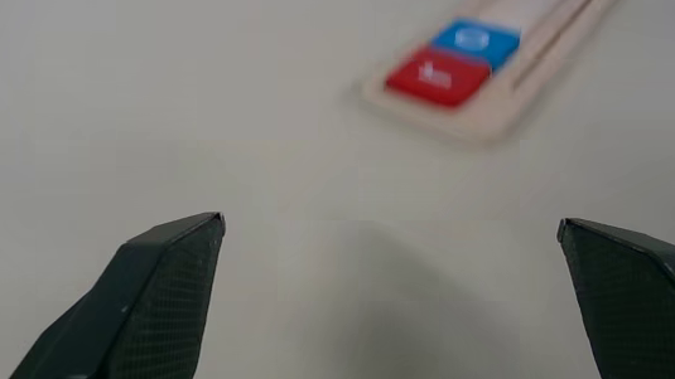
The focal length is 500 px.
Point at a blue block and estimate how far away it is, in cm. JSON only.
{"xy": [468, 37], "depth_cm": 20.9}
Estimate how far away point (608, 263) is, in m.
0.085
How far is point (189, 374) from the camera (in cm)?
8.3
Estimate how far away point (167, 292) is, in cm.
7.2
